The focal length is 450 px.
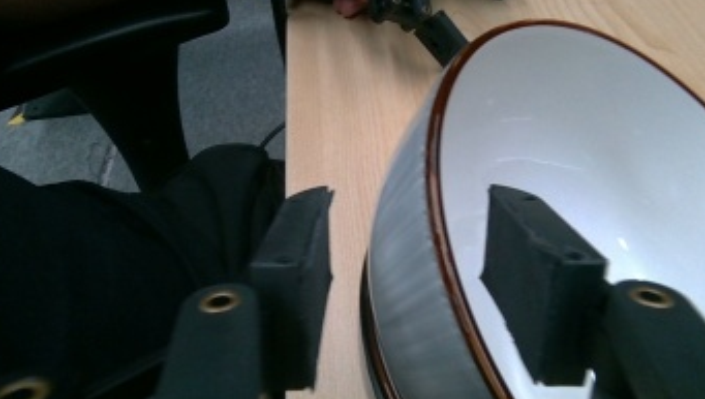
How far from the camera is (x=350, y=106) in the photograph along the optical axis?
0.28 m

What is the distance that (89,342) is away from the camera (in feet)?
0.65

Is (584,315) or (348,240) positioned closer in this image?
(584,315)

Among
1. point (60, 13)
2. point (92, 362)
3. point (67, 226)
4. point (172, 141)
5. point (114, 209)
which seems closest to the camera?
point (92, 362)

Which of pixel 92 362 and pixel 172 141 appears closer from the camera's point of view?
pixel 92 362

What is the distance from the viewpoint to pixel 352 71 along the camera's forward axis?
11.97 inches

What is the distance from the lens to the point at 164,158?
477 mm

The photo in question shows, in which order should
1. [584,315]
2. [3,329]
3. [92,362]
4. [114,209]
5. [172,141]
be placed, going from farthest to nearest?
[172,141] → [114,209] → [92,362] → [3,329] → [584,315]

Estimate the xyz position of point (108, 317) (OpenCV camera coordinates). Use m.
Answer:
(-0.113, 0.054, 0.214)

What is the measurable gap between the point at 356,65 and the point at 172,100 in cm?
21.4

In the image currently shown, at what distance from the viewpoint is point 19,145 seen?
1237mm

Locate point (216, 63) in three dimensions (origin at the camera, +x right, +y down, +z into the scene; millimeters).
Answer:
(-397, -400, 1324)

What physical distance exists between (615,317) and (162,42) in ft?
1.22

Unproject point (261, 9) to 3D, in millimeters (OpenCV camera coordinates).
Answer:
(-294, -619, 1460)

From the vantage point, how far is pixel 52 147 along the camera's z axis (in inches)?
47.89

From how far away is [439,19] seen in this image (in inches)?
10.36

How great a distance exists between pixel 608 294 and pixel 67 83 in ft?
1.33

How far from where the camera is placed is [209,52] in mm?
1356

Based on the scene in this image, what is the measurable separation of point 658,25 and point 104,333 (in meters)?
0.38

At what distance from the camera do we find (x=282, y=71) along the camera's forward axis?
1273 millimetres

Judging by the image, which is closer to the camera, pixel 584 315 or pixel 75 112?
pixel 584 315

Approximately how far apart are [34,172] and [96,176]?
17.5cm

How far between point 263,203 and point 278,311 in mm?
254
